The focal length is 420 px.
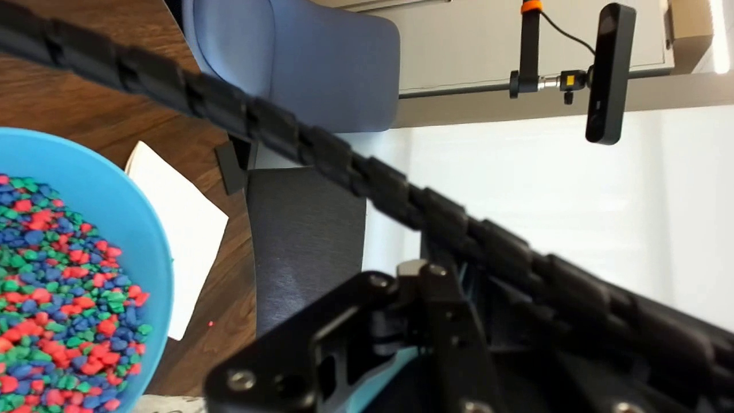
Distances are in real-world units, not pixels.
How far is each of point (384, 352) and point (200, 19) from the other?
1.37 metres

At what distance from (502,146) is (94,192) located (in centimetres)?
159.0

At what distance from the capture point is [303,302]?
4.623 ft

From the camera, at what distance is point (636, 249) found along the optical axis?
1.45m

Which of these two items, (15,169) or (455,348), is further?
(15,169)

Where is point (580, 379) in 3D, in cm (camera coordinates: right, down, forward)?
(3.8, 3.1, 7.6)

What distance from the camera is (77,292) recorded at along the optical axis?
0.813ft

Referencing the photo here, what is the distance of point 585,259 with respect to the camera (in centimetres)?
149.5

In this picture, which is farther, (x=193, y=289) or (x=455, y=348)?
(x=193, y=289)

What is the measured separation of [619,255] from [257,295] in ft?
4.12

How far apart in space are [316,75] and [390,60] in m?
0.30

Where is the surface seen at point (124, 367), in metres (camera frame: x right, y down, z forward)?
(-0.145, 0.094, 0.247)

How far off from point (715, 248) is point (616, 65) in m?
1.24

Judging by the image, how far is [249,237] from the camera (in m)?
0.45

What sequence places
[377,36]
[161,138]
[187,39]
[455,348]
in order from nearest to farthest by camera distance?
[455,348] → [161,138] → [187,39] → [377,36]

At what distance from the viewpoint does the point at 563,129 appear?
1594 mm

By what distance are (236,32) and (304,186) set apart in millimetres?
553

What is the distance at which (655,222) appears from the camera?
144.9 cm

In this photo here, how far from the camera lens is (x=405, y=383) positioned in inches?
3.37

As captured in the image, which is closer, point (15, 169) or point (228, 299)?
point (15, 169)

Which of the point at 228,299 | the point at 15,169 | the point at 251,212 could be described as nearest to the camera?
the point at 15,169

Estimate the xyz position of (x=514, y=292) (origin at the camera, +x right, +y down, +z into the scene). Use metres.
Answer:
(0.038, 0.022, 0.111)

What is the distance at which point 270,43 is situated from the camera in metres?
1.58
